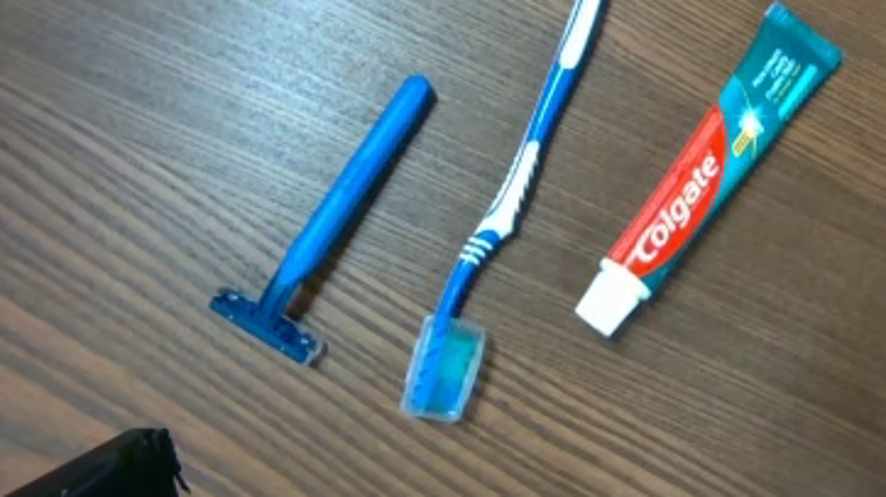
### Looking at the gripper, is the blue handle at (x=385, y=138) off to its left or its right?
Left.

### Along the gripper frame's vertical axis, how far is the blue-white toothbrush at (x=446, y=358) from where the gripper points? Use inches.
Down 4.2 in.

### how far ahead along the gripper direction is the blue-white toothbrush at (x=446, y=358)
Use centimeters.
15.8 cm.

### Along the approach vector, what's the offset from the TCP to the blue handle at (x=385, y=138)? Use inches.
7.9 in.

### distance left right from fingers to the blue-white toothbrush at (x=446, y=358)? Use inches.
Left 1.6 in.

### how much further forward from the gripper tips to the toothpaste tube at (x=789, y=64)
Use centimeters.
22.5 cm.

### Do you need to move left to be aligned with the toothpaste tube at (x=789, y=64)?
No.

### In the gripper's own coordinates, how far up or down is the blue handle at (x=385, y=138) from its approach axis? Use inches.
Down 1.6 in.

